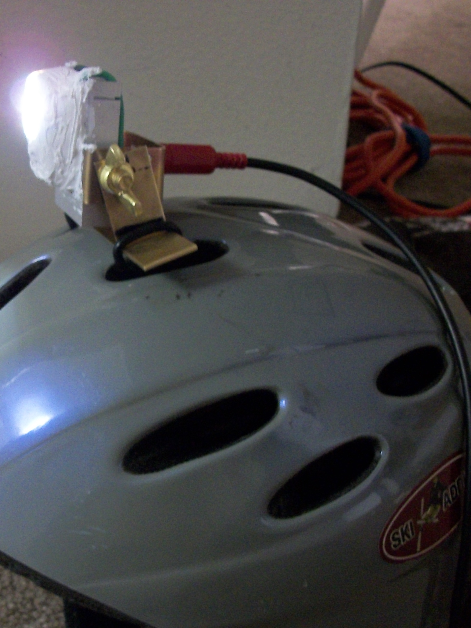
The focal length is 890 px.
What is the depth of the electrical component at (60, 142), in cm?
36.5
